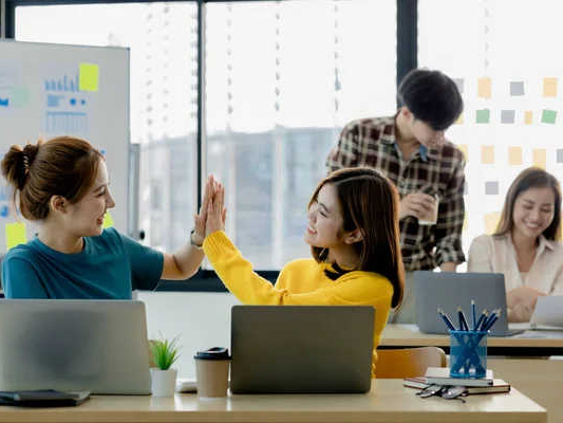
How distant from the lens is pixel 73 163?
7.21 feet

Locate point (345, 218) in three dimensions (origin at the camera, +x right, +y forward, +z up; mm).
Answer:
(156, 2166, -17)

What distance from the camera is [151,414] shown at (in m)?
1.57

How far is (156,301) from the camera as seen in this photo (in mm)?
4628

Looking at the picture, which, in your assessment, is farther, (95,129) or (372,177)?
(95,129)

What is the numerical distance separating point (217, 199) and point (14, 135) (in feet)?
6.64

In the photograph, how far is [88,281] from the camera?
2.23 m

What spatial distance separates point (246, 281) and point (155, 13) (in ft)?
9.74

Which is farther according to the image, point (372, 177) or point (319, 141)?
point (319, 141)

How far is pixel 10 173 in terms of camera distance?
223 cm

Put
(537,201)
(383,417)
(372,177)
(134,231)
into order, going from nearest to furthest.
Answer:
(383,417) → (372,177) → (537,201) → (134,231)

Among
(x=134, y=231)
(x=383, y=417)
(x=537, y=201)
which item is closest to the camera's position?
(x=383, y=417)

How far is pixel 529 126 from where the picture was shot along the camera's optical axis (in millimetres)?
4436

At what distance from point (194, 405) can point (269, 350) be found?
0.17 metres

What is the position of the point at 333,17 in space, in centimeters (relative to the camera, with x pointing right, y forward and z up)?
(27, 466, 101)

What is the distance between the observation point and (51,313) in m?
1.65

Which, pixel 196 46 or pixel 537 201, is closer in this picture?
pixel 537 201

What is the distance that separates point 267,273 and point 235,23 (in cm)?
132

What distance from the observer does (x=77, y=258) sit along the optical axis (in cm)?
223

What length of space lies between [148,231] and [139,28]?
1.08 m

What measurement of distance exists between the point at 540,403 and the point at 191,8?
2802 mm

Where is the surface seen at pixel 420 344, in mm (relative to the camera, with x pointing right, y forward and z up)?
(446, 2856, -424)

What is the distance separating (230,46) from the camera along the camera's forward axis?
15.4 ft
